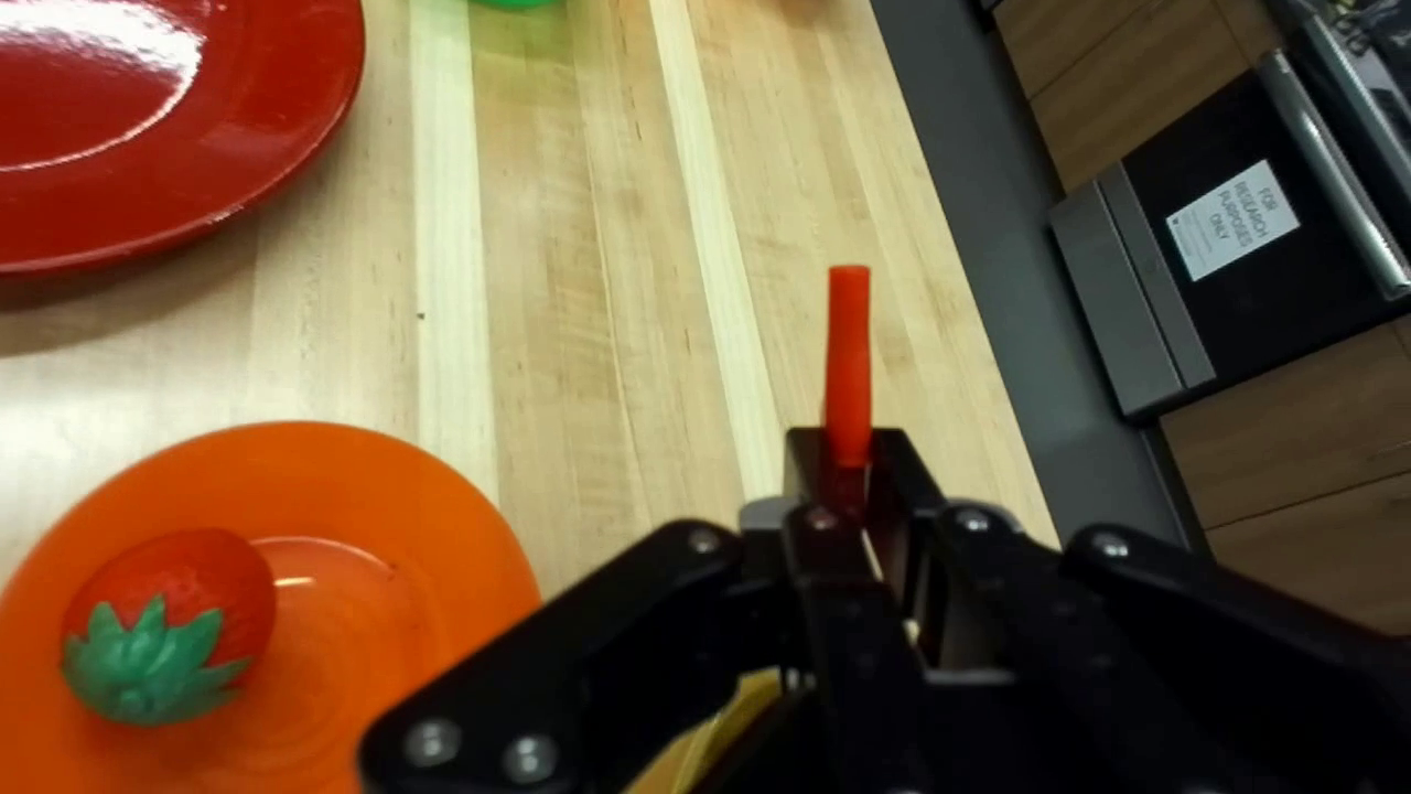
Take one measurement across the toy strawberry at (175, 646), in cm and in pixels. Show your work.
Physical size: about 4.1 cm
Edge pixels: (138, 545), (201, 715)
Apparent size = sqrt((201 - 138)^2 + (715 - 545)^2) = 181 px
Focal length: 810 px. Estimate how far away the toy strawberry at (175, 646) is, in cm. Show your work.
Depth = focal length * physical size / apparent size = 810 * 4.1 / 181 = 18.3 cm
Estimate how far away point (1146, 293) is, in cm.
201.6
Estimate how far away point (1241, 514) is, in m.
1.805
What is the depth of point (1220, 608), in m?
0.105
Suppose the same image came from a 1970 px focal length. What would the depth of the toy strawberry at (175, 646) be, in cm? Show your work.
Depth = focal length * physical size / apparent size = 1970 * 4.1 / 181 = 44.6 cm
